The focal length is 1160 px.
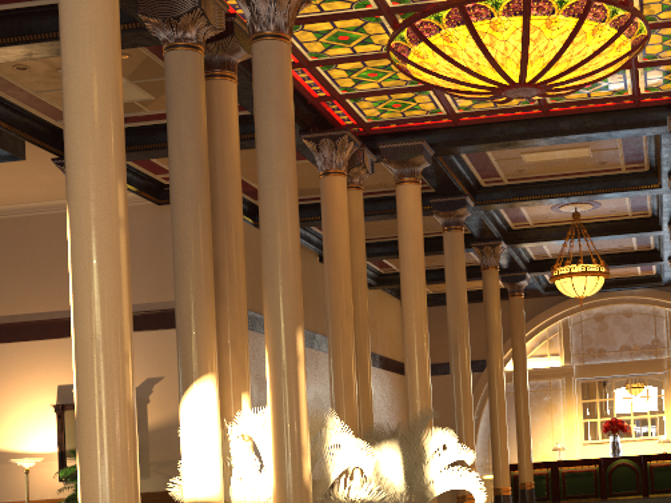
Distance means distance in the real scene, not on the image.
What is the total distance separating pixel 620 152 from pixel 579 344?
13792 mm

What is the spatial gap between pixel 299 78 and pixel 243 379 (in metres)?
4.56

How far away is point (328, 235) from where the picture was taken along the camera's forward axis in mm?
15647

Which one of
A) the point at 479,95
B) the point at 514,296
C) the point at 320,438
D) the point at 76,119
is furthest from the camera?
the point at 514,296

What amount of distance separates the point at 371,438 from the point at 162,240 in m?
6.61

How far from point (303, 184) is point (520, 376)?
9.47 m

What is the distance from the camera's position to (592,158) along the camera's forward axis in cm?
1864

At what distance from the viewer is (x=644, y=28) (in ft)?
42.4

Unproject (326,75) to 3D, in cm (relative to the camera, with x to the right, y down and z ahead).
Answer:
(-10, -207, 1457)

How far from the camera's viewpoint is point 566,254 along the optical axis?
2676 cm

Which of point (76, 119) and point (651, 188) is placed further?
point (651, 188)

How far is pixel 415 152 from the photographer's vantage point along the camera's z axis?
1625 cm

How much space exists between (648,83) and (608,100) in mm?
698

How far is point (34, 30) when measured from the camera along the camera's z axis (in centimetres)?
1264

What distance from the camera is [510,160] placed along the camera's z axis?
18665 millimetres

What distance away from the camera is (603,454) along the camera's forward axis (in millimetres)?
30613

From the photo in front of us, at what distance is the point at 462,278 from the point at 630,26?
7443 mm

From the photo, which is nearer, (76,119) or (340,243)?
(76,119)

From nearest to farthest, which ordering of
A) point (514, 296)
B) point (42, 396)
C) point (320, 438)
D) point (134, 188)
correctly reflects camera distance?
point (320, 438)
point (134, 188)
point (42, 396)
point (514, 296)

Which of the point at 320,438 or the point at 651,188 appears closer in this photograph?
the point at 320,438

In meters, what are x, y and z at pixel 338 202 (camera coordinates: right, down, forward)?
(0.05, -0.63, 15.71)

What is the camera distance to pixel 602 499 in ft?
90.2

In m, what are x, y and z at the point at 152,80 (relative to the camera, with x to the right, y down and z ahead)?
(-2.12, -1.95, 14.68)
